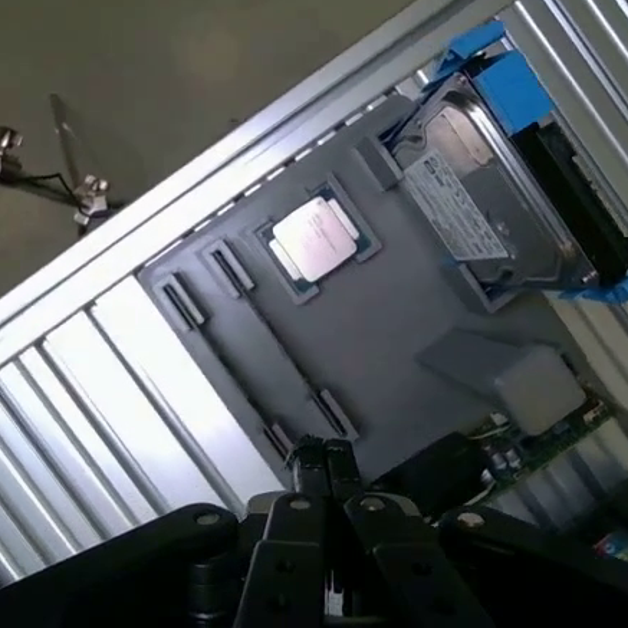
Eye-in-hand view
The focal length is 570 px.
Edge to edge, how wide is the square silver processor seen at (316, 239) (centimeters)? 5
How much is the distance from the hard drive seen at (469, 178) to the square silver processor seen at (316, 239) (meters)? 0.11
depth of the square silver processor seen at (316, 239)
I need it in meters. 0.34
